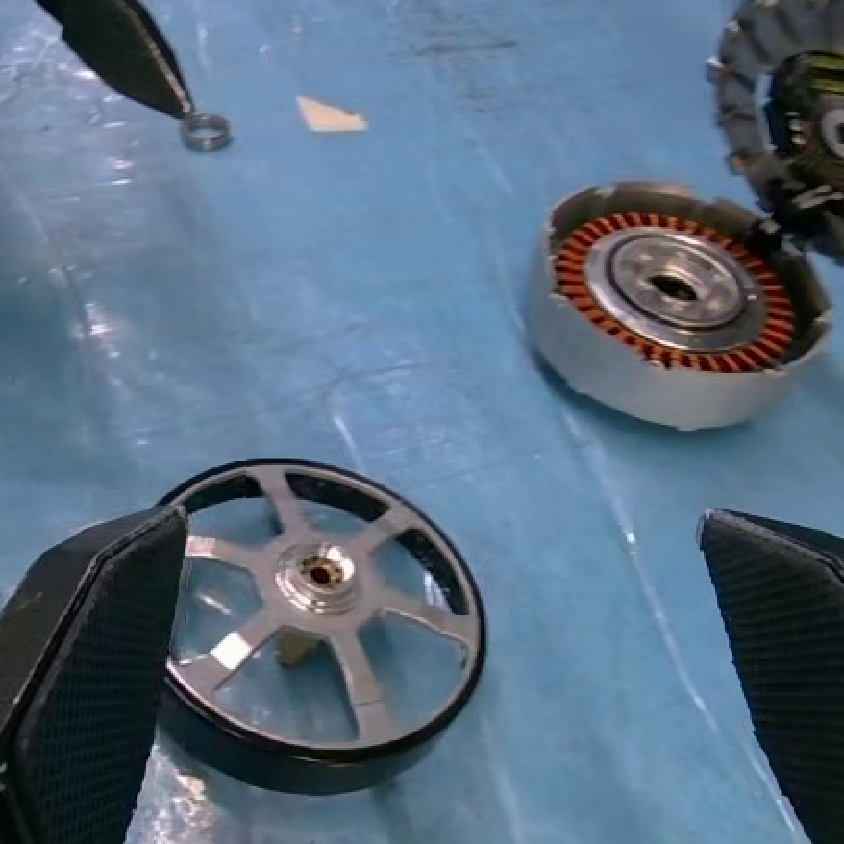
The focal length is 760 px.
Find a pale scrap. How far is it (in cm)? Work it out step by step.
Location: (333, 116)
Edge pixels: (300, 114), (358, 114)
Size in the image = 358 - 300 = 58 px
Real size ~ 2.6 cm
Distance from the camera = focal length * real size / size in the image = 760 * 2.6 / 58 = 34.1 cm
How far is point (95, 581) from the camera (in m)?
0.076
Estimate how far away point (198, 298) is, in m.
0.257
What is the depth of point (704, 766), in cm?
18.3
